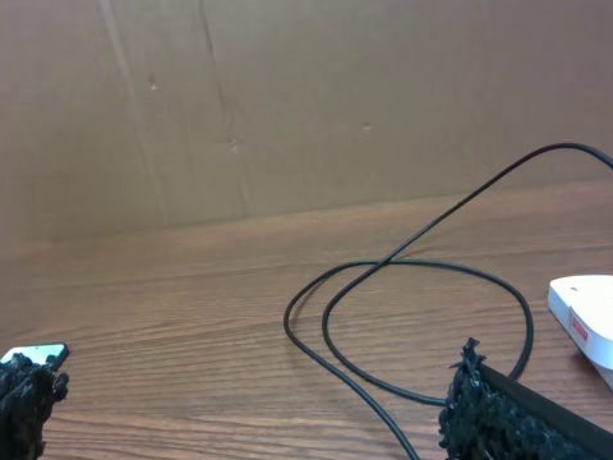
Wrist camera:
Q1. Am I to the right of the white adapter @ (604, 308), meaning I should slide left?
A1. No

Q2. tcp to the white adapter @ (604, 308) along the approach axis, how far
Report lengths in millimeters.
A2. 153 mm

